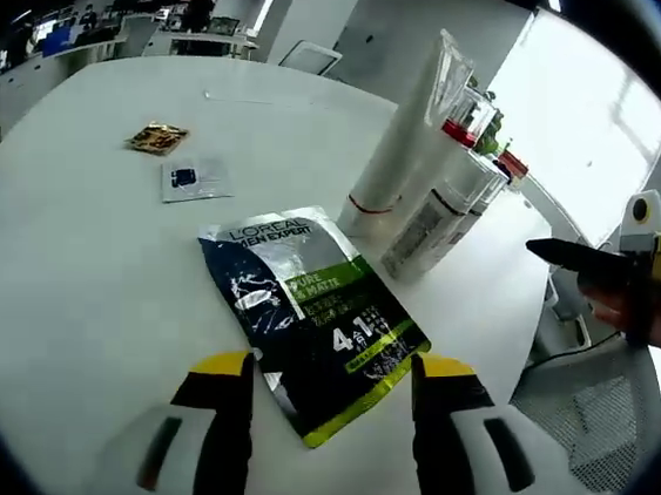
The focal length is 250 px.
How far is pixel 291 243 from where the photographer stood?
7.43 inches

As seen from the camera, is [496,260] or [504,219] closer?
[496,260]

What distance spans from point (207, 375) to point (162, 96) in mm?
454

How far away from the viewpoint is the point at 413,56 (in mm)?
2089

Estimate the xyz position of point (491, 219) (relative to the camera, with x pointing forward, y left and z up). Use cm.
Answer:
(47.3, -36.3, 6.1)

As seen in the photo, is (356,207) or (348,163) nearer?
(356,207)

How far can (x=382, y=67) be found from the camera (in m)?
2.414

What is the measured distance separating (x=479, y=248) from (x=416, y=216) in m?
0.230

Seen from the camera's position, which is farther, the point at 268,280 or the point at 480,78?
the point at 480,78

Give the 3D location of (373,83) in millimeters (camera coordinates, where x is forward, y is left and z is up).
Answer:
(2580, -537, 2047)

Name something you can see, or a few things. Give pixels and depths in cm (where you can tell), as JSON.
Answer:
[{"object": "small brown wrapper", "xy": [159, 138], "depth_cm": 21.6}, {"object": "sachet", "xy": [311, 316], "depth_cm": 15.3}, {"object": "flat grey packet", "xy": [194, 178], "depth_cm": 20.0}, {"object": "white table", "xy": [71, 280]}, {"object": "pump bottle", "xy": [452, 181], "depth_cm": 15.4}, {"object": "tall white tube", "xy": [405, 140], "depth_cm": 16.0}]

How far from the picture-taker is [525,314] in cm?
26.9

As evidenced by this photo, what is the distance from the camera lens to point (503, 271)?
1.067 feet

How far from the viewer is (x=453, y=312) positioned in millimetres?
213

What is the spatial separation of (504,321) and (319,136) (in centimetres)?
38.0

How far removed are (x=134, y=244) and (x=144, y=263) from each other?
20 millimetres

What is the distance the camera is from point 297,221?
8.29 inches

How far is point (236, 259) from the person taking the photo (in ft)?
0.521
